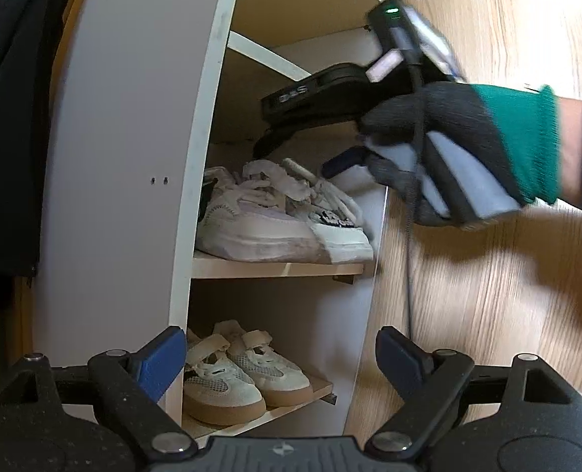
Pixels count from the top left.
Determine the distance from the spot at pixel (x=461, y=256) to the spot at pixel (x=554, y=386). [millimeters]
318 mm

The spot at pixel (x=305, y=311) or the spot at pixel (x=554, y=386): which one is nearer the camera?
the spot at pixel (x=554, y=386)

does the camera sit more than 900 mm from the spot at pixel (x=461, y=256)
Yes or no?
no

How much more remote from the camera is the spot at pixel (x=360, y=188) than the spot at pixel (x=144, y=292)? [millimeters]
198 mm

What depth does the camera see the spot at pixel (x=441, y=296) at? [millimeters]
379 mm

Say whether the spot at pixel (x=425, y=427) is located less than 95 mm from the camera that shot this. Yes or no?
yes

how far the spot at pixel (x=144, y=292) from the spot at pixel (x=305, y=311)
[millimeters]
275 mm

